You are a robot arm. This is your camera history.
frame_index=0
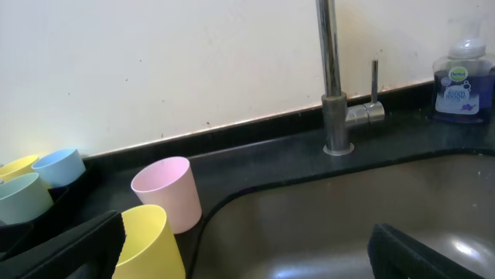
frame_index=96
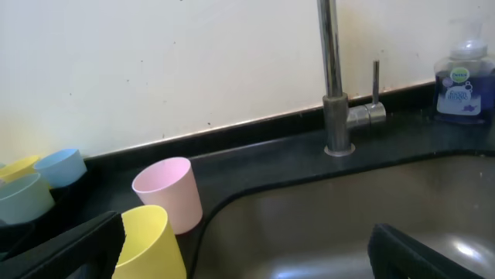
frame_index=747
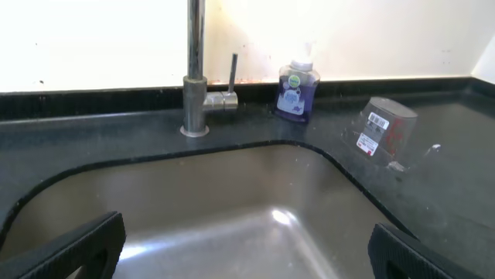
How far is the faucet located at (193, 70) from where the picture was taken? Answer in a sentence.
From the lens, the faucet located at (193, 70) is about 40.4 centimetres away.
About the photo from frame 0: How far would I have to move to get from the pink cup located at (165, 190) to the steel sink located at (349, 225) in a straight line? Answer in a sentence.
From the pink cup located at (165, 190) to the steel sink located at (349, 225) it is 27.5 centimetres.
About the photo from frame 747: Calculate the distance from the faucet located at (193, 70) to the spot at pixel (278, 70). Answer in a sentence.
The distance of the faucet located at (193, 70) from the spot at pixel (278, 70) is about 24.6 centimetres.
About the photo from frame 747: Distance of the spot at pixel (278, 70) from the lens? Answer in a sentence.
From the lens, the spot at pixel (278, 70) is about 58.5 centimetres away.
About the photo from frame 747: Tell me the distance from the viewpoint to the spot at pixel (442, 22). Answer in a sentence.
From where the picture was taken, the spot at pixel (442, 22) is about 69.9 centimetres away.
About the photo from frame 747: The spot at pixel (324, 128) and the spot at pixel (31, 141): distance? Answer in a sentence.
In the real scene, the spot at pixel (324, 128) and the spot at pixel (31, 141) are separated by 50.9 centimetres, point to point.
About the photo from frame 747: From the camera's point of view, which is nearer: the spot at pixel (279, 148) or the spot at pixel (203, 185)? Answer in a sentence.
Of the spot at pixel (279, 148) and the spot at pixel (203, 185), nearest the camera position is the spot at pixel (203, 185).
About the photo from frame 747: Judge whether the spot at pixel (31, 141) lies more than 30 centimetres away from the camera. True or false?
true
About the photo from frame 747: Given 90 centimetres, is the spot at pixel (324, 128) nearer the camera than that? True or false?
true
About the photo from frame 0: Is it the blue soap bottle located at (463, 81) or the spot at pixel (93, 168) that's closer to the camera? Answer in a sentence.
Of the spot at pixel (93, 168) and the blue soap bottle located at (463, 81), the one nearer the lens is the blue soap bottle located at (463, 81).
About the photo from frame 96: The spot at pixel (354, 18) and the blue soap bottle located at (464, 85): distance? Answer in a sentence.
distance from the spot at pixel (354, 18) to the blue soap bottle located at (464, 85) is roughly 21.6 centimetres
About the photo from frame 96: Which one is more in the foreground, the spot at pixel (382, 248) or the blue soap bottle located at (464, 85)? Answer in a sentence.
The spot at pixel (382, 248) and the blue soap bottle located at (464, 85) differ in depth, and the closer of them is the spot at pixel (382, 248).
